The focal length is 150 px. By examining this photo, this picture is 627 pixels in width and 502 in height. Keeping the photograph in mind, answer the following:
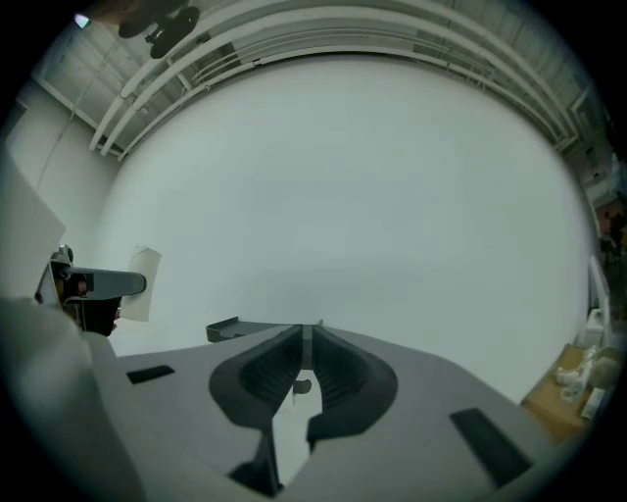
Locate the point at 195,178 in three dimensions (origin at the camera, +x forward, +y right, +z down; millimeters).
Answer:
(390, -394, -246)

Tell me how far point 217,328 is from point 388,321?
28.5 centimetres

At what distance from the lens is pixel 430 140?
0.997 ft

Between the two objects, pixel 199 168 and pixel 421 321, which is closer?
pixel 421 321

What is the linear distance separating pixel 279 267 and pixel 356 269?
0.475ft

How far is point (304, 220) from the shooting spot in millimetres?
297

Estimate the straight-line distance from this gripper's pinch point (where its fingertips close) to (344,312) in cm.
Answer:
16.6

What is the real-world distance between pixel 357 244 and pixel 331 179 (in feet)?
0.52

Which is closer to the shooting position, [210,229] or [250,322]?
[250,322]

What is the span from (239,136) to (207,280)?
0.47 metres

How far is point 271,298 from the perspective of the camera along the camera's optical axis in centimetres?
27.1

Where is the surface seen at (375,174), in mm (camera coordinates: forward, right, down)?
(299, 143, -178)

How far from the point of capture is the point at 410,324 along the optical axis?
0.23 metres

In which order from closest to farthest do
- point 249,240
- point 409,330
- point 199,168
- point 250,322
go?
point 409,330
point 250,322
point 249,240
point 199,168

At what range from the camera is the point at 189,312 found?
288 mm

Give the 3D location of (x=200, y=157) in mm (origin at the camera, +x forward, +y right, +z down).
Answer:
(416, -419, -354)

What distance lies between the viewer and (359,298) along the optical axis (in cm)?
25.2

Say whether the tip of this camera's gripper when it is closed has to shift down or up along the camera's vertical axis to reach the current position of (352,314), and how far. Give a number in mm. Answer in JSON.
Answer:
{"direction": "down", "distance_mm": 58}

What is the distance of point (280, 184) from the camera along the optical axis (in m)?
0.33

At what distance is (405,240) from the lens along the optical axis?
0.26 metres

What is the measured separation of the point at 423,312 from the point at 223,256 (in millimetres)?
430

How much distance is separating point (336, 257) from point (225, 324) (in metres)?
0.23

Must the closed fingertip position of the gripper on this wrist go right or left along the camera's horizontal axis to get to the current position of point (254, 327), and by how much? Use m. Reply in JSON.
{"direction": "left", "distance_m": 0.090}

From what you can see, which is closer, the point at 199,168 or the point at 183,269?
the point at 183,269

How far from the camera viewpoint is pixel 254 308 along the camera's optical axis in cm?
27.1

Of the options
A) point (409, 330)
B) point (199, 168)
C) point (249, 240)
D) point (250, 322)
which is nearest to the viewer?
point (409, 330)

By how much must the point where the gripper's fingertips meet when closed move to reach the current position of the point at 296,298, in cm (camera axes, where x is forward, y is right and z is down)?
(15.9, -2.3, 3.3)
